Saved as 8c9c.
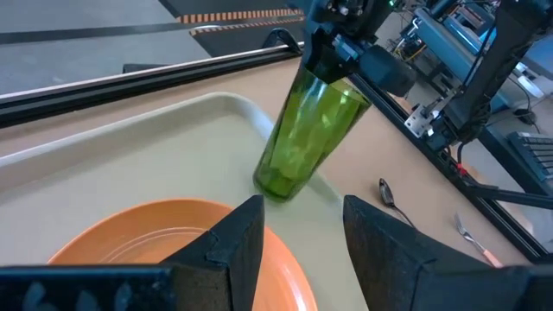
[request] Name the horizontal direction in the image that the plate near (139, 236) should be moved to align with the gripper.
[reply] Right
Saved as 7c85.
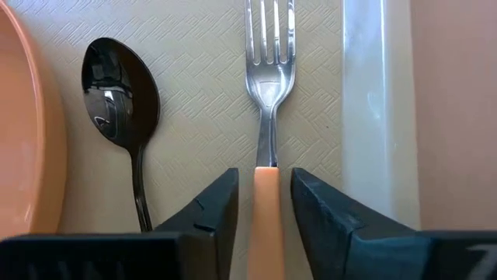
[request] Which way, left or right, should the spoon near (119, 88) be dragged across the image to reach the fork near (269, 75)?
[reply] Right
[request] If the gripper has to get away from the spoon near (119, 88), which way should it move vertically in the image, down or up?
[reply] Down
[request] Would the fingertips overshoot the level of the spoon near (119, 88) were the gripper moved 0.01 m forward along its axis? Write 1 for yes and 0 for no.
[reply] 0
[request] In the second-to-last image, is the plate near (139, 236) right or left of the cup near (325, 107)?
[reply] Left
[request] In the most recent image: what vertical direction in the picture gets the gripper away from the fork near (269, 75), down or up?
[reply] Down
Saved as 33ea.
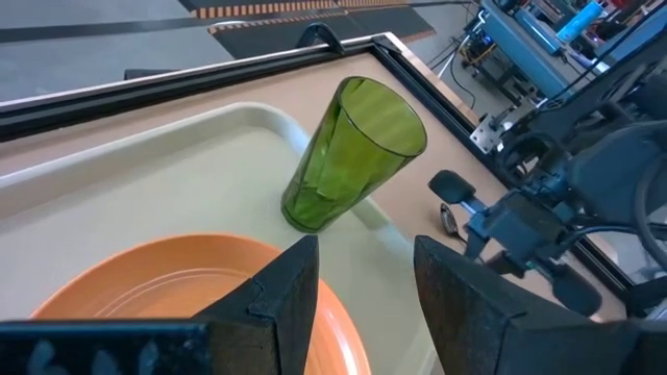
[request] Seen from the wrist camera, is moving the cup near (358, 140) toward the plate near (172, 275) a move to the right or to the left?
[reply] Left
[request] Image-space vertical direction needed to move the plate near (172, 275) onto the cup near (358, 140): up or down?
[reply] Up
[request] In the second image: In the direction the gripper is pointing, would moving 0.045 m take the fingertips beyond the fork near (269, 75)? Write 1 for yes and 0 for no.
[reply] 1
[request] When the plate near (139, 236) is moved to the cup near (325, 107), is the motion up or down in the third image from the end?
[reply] Up
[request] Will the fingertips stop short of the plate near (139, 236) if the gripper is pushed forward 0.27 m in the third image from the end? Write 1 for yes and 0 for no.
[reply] 0
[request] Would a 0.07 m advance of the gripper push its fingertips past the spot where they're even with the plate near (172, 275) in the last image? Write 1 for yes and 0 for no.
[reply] 0
